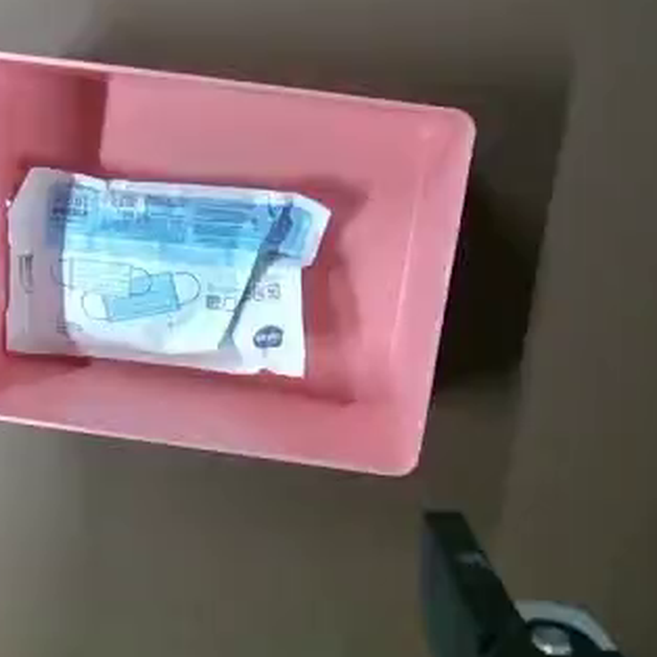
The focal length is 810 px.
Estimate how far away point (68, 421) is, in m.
0.547
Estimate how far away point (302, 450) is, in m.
0.543
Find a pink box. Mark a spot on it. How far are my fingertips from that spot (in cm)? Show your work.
Where the fingertips would meet: at (192, 519), depth ≈ 15.6 cm
Pink box: at (386, 164), depth ≈ 60.1 cm
Forward = object depth - fingertip depth = 60.1 - 15.6 = 44.5 cm
Right of the fingertips ≈ 11.9 cm
Down from the fingertips ≈ -10.8 cm
Total distance = sqrt(forward^2 + right^2 + down^2) = sqrt(44.5^2 + 11.9^2 + (-10.8)^2) = 47.3 cm
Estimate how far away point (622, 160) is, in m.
0.593
